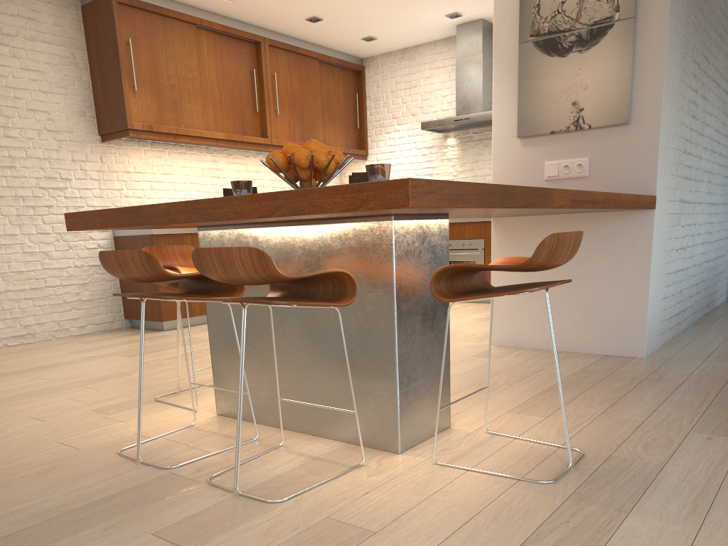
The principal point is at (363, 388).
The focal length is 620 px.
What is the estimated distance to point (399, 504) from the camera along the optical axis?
6.07ft

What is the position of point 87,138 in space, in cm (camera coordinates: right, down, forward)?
(-239, -217, 537)

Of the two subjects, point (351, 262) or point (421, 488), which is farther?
point (351, 262)

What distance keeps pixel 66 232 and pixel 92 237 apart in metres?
0.23

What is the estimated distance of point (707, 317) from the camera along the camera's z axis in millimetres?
5036

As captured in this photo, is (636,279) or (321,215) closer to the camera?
(321,215)

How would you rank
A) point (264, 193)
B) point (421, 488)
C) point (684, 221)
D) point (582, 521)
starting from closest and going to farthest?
point (582, 521), point (264, 193), point (421, 488), point (684, 221)

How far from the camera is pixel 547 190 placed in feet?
7.29

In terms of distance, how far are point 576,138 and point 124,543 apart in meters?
3.30

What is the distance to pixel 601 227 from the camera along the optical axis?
3650mm

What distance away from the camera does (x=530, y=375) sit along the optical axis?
132 inches

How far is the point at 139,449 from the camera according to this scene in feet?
7.50

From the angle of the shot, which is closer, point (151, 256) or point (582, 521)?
point (582, 521)

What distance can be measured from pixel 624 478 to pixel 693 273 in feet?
10.6

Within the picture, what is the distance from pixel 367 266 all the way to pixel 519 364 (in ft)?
5.74

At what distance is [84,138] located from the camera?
17.6ft

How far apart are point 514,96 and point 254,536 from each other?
3268 mm

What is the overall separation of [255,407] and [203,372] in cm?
123

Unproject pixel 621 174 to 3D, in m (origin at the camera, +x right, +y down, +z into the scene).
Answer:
(1.46, -1.22, 3.52)

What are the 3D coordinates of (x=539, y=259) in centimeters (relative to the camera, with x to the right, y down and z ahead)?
(51, -38, 182)

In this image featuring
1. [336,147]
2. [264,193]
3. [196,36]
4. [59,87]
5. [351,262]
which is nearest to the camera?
[264,193]

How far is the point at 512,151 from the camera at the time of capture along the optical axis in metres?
3.87

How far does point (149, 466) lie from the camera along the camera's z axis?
2.25 m
